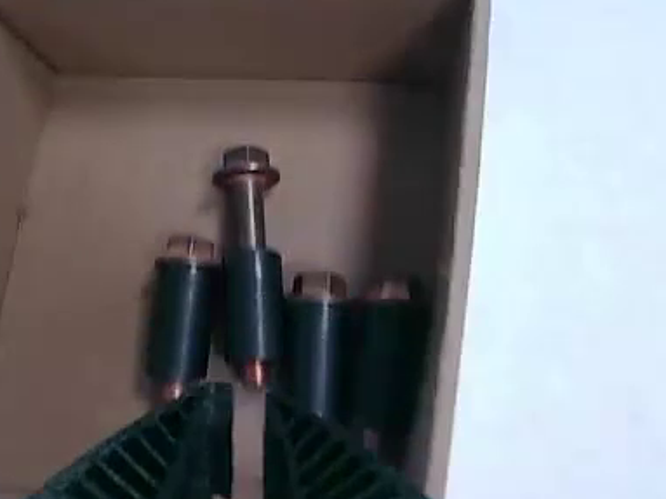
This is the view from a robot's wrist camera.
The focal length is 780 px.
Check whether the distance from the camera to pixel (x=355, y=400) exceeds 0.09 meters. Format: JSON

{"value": true}

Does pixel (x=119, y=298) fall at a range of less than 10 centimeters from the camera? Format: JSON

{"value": false}

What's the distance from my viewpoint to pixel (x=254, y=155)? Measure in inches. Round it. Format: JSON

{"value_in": 9}

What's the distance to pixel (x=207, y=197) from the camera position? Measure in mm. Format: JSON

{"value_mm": 253}

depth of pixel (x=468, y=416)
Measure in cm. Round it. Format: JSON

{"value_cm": 22}

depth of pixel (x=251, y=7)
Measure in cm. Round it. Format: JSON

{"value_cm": 23}

